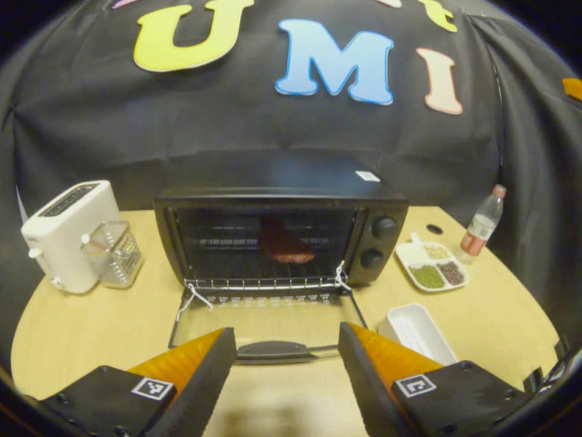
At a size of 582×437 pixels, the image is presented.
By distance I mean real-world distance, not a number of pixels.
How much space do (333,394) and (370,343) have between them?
0.20 meters

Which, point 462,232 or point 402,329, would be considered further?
point 462,232

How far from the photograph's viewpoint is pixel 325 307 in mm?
355

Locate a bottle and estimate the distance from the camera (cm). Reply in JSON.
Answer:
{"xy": [482, 223], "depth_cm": 40.0}

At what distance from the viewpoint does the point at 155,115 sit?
0.48 m

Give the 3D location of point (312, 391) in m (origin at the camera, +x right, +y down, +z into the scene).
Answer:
(0.030, 0.250, 0.217)

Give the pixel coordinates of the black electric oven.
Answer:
[282,209]

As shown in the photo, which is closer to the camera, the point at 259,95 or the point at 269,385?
the point at 269,385

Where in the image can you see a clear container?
(111, 252)

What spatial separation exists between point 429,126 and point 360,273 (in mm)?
621

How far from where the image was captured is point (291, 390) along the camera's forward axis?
21.9 cm

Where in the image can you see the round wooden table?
(93,336)

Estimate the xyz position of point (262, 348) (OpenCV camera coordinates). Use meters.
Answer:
(-0.036, 0.193, 0.259)

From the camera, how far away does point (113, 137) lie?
467 mm

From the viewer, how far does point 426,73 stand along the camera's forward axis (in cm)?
53.0

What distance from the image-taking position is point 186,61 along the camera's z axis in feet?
1.37

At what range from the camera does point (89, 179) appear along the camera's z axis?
0.50 metres

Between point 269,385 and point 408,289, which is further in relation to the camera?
point 408,289

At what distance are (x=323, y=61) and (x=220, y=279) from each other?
0.66 m

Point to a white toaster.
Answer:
(67, 235)

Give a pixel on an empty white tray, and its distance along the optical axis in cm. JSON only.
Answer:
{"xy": [416, 329], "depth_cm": 29.9}

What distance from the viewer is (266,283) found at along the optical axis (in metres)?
0.37

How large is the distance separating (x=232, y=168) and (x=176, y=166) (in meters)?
0.29
